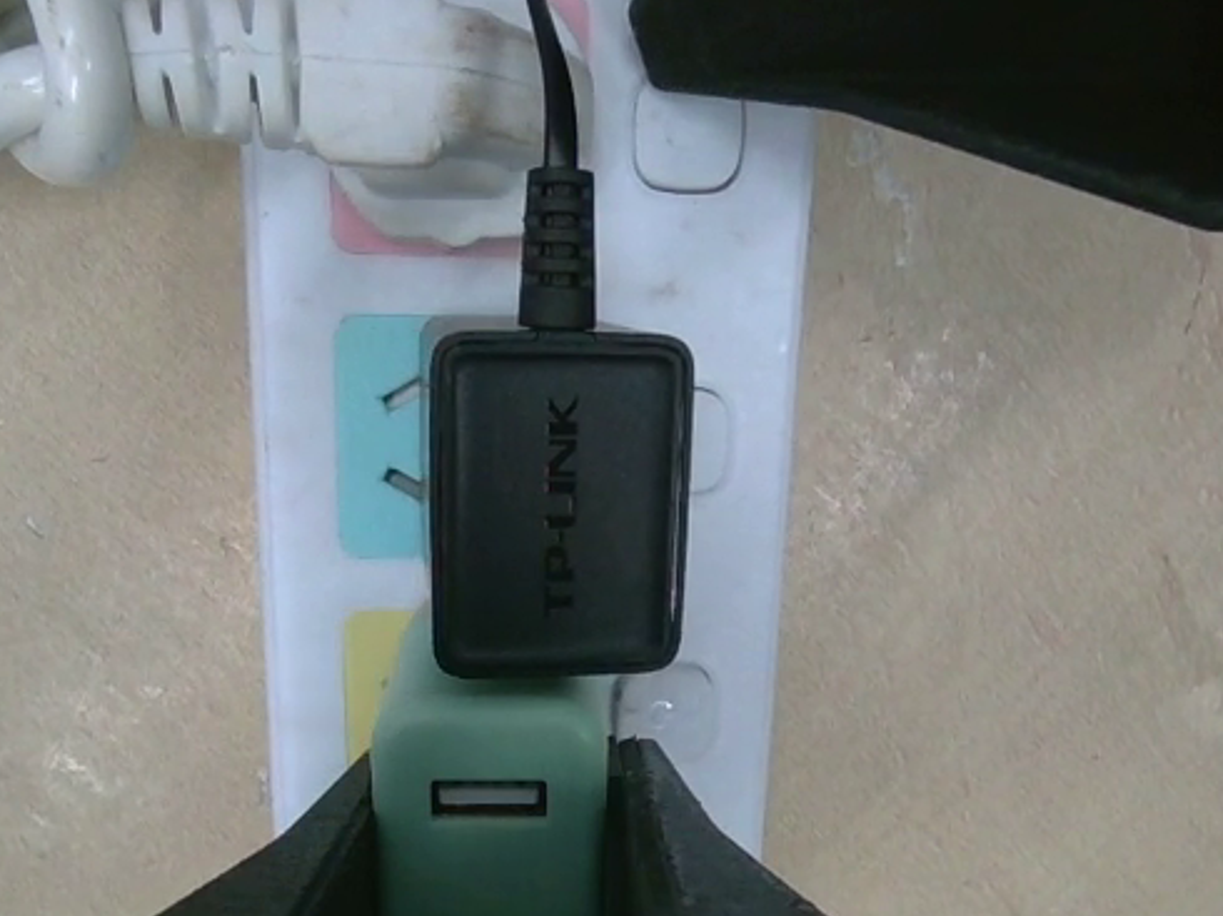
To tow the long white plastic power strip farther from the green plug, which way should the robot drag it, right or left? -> Right
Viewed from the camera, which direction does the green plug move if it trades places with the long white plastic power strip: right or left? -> Right
